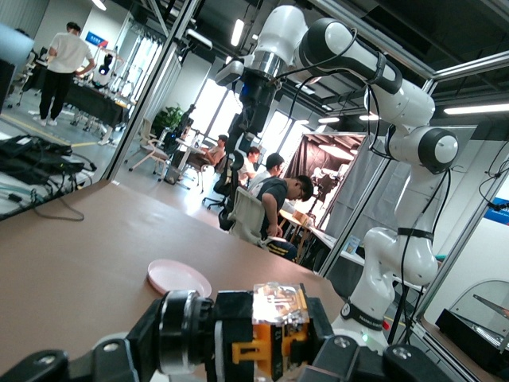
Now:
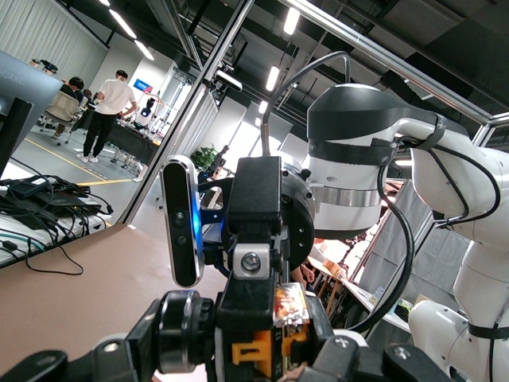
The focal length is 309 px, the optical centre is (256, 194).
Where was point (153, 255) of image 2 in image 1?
[140, 206]
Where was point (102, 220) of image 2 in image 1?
[87, 176]
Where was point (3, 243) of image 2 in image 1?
[9, 195]
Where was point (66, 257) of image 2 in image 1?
[66, 206]
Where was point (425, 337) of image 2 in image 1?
[369, 249]
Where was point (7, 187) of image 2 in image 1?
out of view
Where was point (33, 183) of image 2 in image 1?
[18, 143]
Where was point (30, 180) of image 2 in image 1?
[15, 140]
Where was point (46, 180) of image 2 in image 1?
[30, 140]
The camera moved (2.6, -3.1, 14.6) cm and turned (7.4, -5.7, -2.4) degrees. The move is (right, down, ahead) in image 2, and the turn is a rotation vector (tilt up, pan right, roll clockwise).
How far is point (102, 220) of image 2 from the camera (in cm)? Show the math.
Same point in image 1: (87, 176)
Lens distortion: small
With the camera's turn undone = (87, 176) rotated by (-7.4, 5.7, 2.4) degrees = (125, 210)
Shift in x = 125 - 102 = 23 px
Pixels from centre = 125 - 256 = -131 px
Depth = (focal length * move right - pixels from centre * move ahead) / shift = (309 * 2.6 - (-131) * 14.6) / 23 = (803.4 - (-1912.6)) / 23 = 2716 / 23 = 118.1 cm
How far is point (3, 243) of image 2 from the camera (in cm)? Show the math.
Same point in image 1: (9, 195)
Lens distortion: small
With the camera's turn undone = (9, 195) rotated by (-7.4, 5.7, 2.4) degrees = (54, 225)
Shift in x = 54 - 3 = 51 px
Pixels from centre = 54 - 256 = -202 px
Depth = (focal length * move right - pixels from centre * move ahead) / shift = (309 * 2.6 - (-202) * 14.6) / 51 = (803.4 - (-2949.2)) / 51 = 3752.6 / 51 = 73.6 cm
